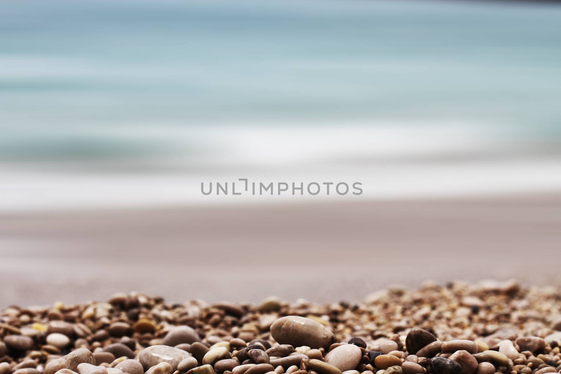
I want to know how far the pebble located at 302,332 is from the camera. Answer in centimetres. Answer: 57.7 cm.
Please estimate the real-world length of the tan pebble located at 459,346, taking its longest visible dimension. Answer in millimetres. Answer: I'd guess 28 mm.
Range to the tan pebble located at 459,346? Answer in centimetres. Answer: I'd estimate 55.7 cm.
